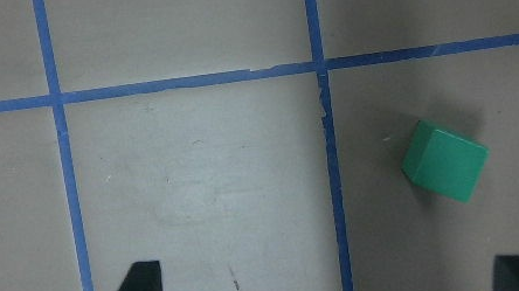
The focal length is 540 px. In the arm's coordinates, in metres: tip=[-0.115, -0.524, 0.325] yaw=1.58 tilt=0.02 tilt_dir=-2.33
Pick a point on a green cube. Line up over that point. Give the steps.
Green cube: pixel (443, 161)
Going straight down, the gripper lands at: (300, 105)
Offset right in the picture ≈ 0.118 m
Offset up in the picture ≈ -0.043 m
Picture right, in the arm's axes = (cos(yaw), sin(yaw)) = (cos(1.58), sin(1.58)) = (-0.009, 1.000)
Picture up, in the arm's axes = (-sin(yaw), cos(yaw)) = (-1.000, -0.009)
Move = offset right × picture right + offset up × picture up = 0.118 × (-0.009, 1.000) + (-0.043) × (-1.000, -0.009) = (0.042, 0.118) m
Goal = tip + move = (-0.115, -0.524) + (0.042, 0.118) = (-0.073, -0.406) m
Distance to move = √(0.042² + 0.118²) = 0.125 m
Lined up to begin with (within 0.02 m)? 0.125 ≥ 0.02, so no
